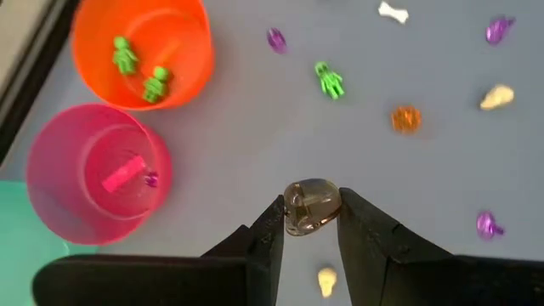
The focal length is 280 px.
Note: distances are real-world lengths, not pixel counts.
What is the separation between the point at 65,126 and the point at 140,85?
2.87 inches

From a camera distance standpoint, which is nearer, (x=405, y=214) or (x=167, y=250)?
(x=405, y=214)

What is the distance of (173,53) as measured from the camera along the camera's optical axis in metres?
0.263

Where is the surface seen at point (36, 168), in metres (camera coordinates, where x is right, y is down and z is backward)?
(-0.206, 0.011, -0.235)

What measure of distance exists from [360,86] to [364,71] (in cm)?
1.4

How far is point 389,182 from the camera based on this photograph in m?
0.246

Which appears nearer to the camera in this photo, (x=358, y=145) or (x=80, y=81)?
(x=358, y=145)

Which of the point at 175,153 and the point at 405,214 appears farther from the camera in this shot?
the point at 175,153

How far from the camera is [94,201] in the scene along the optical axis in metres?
0.266

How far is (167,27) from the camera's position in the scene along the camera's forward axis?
26.5 centimetres

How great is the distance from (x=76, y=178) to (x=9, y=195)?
0.199 feet

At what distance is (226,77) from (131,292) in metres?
0.245

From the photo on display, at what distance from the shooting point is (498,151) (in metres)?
0.237

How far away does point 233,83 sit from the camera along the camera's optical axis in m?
0.261

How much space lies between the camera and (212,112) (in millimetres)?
262

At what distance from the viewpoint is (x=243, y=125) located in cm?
25.9

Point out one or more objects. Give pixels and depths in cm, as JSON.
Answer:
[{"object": "orange bowl", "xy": [145, 51], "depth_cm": 26.6}, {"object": "dark skull trinket", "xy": [310, 205], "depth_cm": 9.7}, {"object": "pink bowl", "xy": [93, 173], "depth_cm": 26.8}]

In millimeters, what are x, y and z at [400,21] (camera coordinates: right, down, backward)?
(114, -121, -246)
